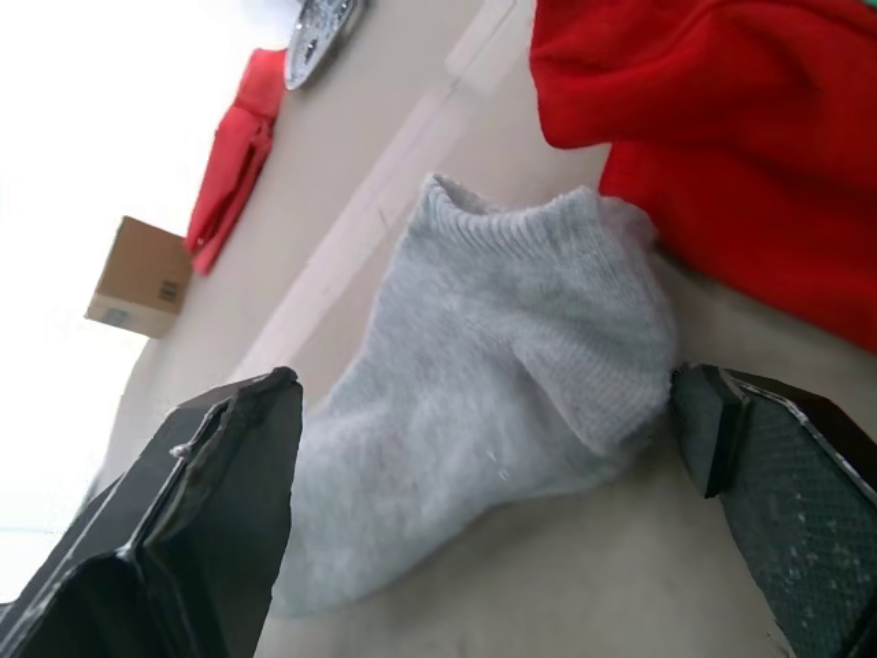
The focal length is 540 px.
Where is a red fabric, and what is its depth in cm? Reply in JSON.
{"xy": [241, 143], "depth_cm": 51.9}
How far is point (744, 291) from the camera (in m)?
0.10
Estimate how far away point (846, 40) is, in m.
0.07
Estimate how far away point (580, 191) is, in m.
0.10
